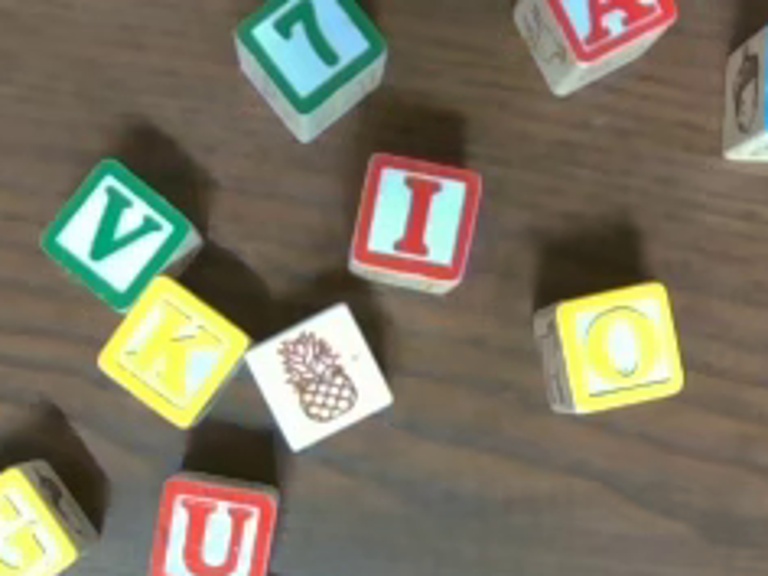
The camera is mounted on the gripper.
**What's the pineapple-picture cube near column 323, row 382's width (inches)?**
Width-wise, the pineapple-picture cube near column 323, row 382 comes in at 1.2 inches.

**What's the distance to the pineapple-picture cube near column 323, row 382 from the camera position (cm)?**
The pineapple-picture cube near column 323, row 382 lies at roughly 27.8 centimeters from the camera.

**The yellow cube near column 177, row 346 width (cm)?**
To fit around the yellow cube near column 177, row 346, the fingers should spread 3.0 centimeters.

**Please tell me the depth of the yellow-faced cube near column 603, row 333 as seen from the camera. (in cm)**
Along the camera's viewing axis, the yellow-faced cube near column 603, row 333 is 27.7 centimeters out.

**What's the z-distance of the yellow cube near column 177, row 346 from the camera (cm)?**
From where the picture was taken, the yellow cube near column 177, row 346 is about 27.9 centimeters away.

